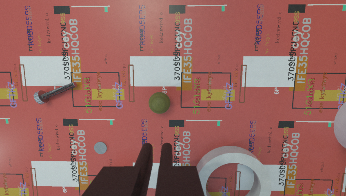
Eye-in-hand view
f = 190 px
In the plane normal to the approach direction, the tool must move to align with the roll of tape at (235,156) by 98 mm right and 49 mm down.
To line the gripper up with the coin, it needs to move 95 mm left.
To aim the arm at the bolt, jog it 165 mm left and 32 mm up.
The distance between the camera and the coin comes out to 286 mm.
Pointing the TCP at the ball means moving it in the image up.
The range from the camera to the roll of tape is 259 mm.
